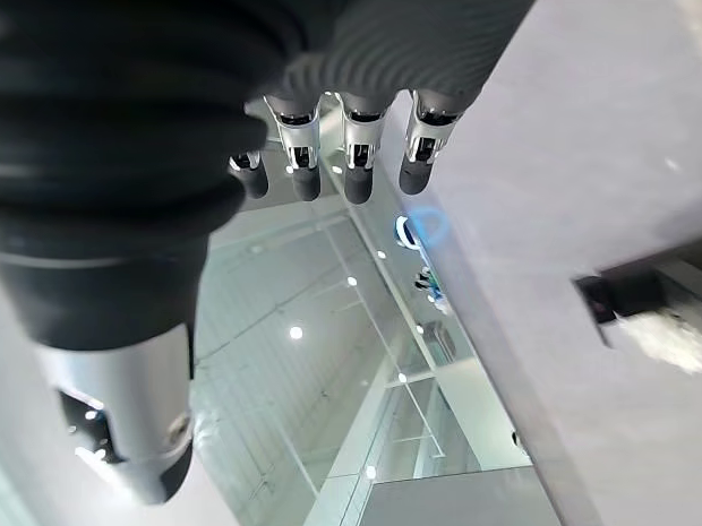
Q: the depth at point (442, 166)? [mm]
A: About 454 mm.
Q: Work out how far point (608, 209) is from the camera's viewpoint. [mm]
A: About 408 mm.
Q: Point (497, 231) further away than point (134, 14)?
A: Yes.
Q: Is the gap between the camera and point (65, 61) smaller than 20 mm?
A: No.
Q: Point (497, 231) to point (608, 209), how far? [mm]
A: About 110 mm.
